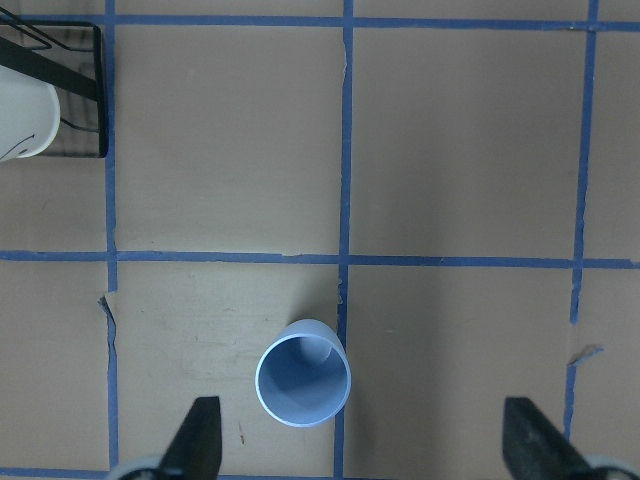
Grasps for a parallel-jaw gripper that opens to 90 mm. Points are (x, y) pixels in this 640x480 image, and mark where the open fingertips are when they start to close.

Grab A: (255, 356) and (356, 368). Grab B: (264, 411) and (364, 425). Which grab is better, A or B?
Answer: A

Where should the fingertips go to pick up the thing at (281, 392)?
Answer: [[254, 363], [355, 377]]

